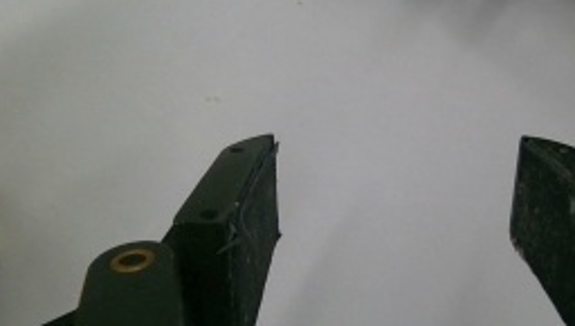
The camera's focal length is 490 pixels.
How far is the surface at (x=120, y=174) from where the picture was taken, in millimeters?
191 mm

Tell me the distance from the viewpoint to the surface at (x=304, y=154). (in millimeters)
208 mm

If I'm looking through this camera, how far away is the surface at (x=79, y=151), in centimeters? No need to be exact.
19 cm

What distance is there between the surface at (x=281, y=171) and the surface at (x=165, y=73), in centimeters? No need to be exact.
7 cm

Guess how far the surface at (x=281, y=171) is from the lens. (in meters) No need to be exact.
0.20 m

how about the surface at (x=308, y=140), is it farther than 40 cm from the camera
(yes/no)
no

